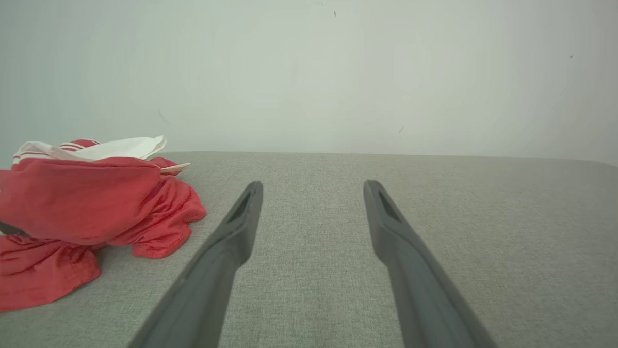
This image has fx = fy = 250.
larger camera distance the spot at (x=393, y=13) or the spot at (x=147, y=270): spot at (x=393, y=13)
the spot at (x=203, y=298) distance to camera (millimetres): 61
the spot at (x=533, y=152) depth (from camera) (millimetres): 663
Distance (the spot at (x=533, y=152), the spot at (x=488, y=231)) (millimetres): 580
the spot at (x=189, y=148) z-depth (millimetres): 650
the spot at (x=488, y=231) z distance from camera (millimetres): 279
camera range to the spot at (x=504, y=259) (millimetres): 245
